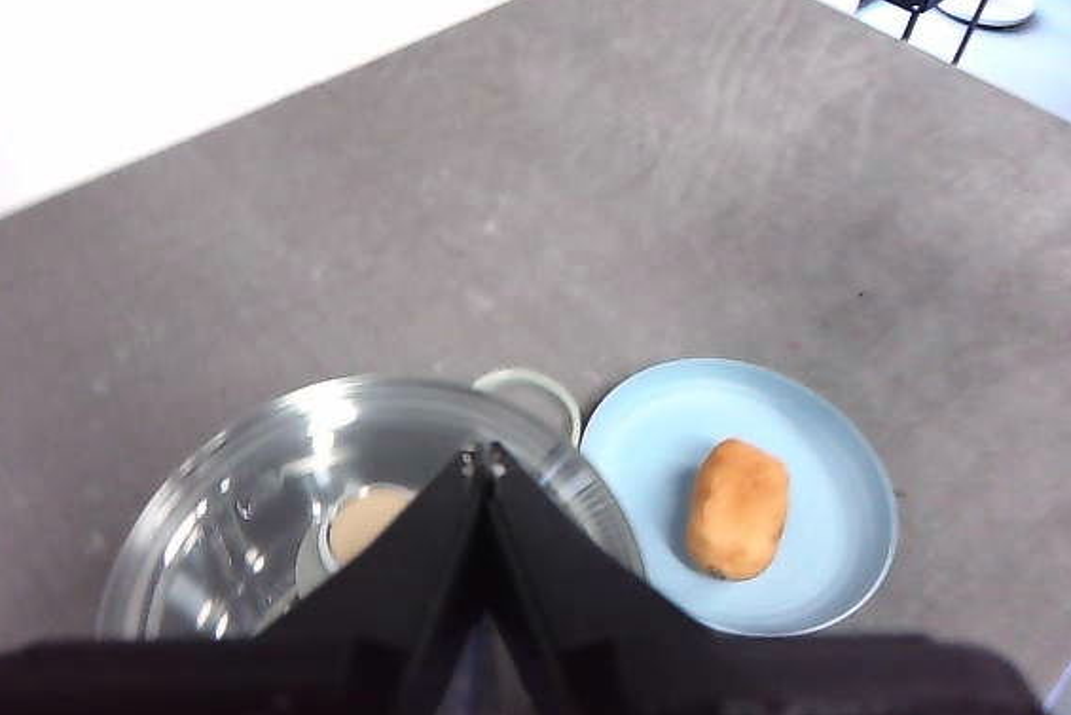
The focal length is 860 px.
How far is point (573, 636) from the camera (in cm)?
7.7
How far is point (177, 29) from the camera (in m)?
0.770
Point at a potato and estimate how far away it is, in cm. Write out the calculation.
Location: (740, 495)
Opposite edges: (721, 577), (754, 446)
Span in the image = √((754 − 721)² + (577 − 446)²) = 135 px
True span ≈ 8.4 cm
Distance = focal length × true span ÷ span in the image = 860 × 8.4 ÷ 135 = 53.5 cm
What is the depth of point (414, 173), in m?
0.801
